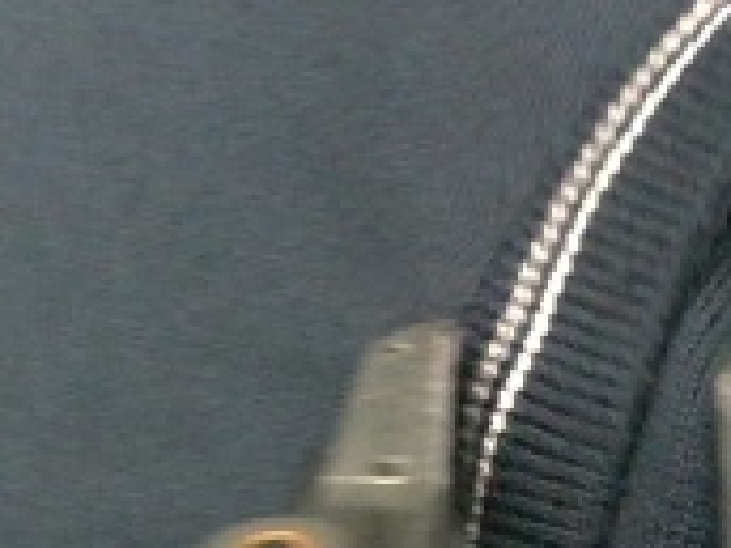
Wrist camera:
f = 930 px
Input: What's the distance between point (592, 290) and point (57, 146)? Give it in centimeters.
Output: 8.9cm
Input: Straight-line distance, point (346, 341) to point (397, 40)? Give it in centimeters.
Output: 4.7cm
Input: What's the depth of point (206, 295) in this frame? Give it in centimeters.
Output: 11.5cm
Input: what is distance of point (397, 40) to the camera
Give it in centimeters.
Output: 12.8cm
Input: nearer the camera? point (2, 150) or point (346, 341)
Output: point (346, 341)
